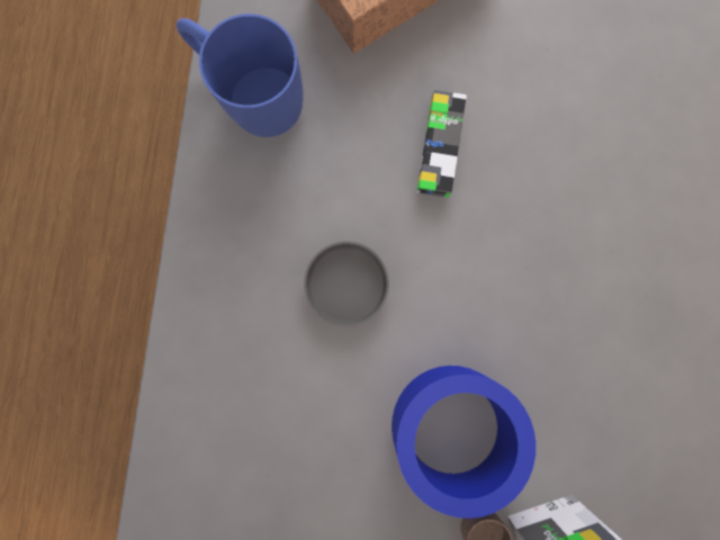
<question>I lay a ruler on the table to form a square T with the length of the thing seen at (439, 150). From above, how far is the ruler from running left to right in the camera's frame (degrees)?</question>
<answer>5</answer>
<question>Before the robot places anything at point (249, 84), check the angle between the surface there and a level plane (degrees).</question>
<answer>0</answer>
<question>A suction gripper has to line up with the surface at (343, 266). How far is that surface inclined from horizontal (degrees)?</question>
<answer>0</answer>
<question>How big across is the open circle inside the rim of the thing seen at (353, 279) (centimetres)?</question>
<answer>6.7</answer>
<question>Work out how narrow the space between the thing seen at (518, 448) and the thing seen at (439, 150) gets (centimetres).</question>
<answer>14.5</answer>
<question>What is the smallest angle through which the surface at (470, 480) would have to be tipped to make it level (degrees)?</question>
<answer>90</answer>
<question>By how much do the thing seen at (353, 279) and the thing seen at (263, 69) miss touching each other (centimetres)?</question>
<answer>10.8</answer>
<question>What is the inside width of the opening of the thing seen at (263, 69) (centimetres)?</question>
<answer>6.8</answer>
